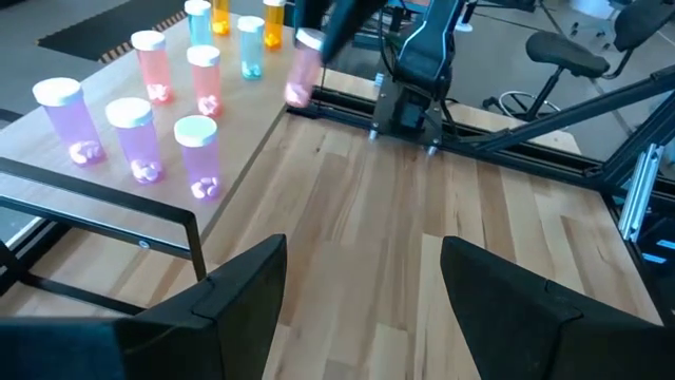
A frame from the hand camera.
> If the arm is centered on the white cap seen at 57,91 and needs to be centered on the pink bottle seen at 203,53, does it move left or right in the camera view?
right
> In the camera view, is neither 'the gripper is left of the white cap seen at 57,91' nor 'the white cap seen at 57,91 is right of the gripper' false?
no
> For a grab at the centre of this view, which way should the robot correct to get the pink bottle seen at 203,53, left or right?
left
